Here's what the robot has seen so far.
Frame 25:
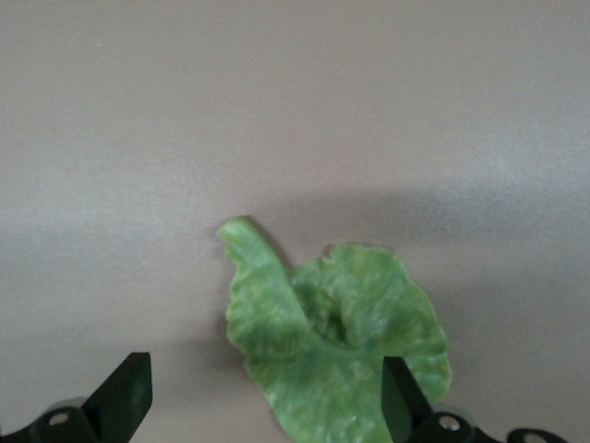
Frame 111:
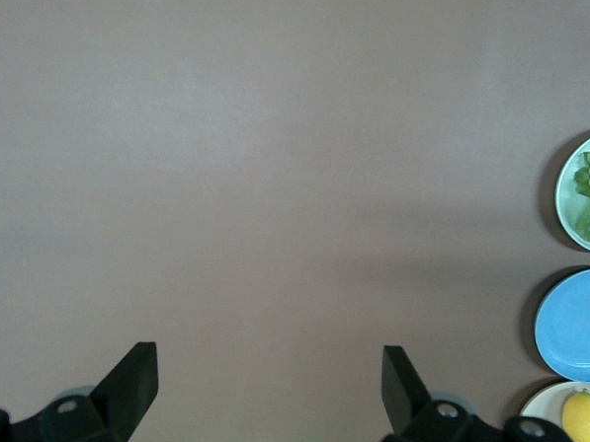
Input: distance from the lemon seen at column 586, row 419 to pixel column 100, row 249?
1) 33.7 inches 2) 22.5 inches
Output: 1)
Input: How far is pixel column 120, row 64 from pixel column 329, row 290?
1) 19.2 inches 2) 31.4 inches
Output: 1)
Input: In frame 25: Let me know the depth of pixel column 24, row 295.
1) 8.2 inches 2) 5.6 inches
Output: 1)
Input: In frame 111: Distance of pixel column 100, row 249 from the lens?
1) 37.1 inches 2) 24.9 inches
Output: 2)
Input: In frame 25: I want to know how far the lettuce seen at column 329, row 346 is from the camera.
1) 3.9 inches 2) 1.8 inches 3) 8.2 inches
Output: 3)
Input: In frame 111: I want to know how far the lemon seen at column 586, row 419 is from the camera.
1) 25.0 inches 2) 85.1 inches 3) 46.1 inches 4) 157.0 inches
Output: 1)
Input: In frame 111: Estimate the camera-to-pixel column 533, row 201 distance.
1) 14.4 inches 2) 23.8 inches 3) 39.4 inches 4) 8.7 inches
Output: 2)
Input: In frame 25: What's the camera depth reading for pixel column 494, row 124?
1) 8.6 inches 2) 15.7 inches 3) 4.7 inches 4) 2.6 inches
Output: 1)
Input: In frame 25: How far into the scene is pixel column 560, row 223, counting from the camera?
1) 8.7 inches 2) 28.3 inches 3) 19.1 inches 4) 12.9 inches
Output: 1)
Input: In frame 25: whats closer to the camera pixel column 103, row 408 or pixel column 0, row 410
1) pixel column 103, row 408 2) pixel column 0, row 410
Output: 1)
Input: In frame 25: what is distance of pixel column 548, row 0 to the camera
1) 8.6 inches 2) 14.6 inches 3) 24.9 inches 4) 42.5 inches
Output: 1)
